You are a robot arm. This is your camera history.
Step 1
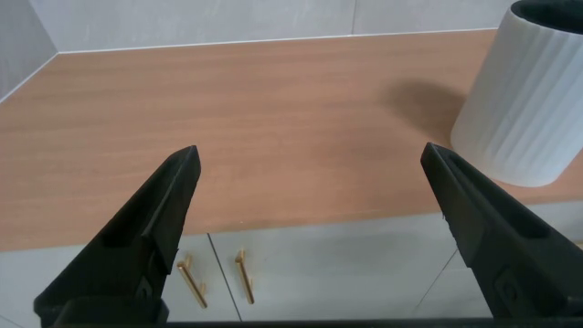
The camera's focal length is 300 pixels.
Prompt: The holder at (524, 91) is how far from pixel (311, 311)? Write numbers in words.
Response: fifty-seven centimetres

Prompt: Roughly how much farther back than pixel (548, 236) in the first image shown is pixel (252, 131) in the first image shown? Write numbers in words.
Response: forty-four centimetres

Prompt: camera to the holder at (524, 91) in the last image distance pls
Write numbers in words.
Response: thirty-four centimetres

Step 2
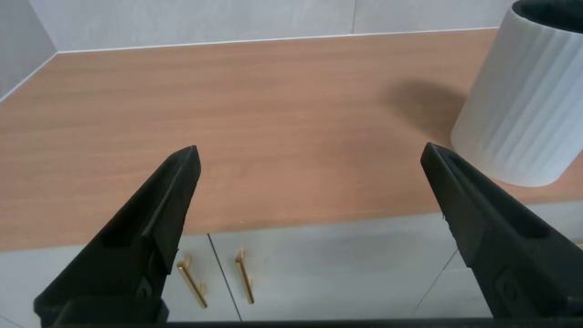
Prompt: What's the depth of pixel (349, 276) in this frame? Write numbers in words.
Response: fifty-three centimetres

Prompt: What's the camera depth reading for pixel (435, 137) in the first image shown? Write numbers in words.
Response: fifty-one centimetres

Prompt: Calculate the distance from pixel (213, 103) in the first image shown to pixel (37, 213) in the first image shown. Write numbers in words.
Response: thirty-three centimetres

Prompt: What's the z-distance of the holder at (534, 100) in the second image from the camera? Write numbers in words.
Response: thirty-four centimetres

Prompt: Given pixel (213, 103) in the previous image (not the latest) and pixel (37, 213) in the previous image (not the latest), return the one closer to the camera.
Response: pixel (37, 213) in the previous image (not the latest)

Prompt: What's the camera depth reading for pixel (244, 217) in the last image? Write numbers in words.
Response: thirty-eight centimetres

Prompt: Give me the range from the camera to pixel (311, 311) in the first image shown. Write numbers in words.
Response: sixty-seven centimetres

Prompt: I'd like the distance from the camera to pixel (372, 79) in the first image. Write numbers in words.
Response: sixty-six centimetres

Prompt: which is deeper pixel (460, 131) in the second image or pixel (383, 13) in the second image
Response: pixel (383, 13) in the second image

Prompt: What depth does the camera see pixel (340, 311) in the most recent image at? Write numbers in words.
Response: sixty-nine centimetres

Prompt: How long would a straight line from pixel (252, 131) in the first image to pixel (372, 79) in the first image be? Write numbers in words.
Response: thirty-one centimetres

